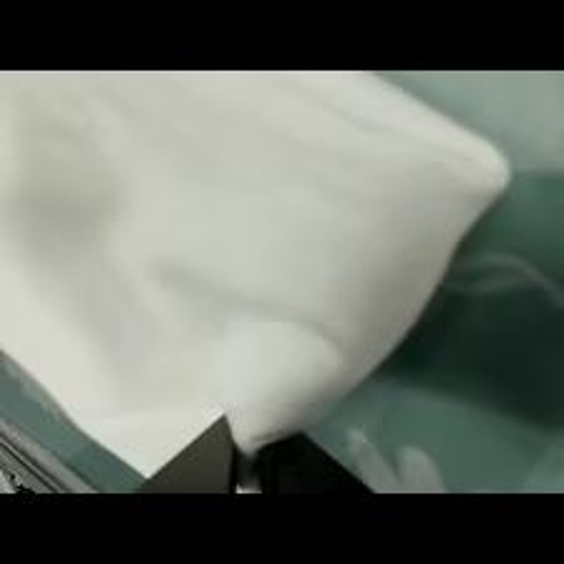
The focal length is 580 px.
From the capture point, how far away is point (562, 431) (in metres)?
0.12
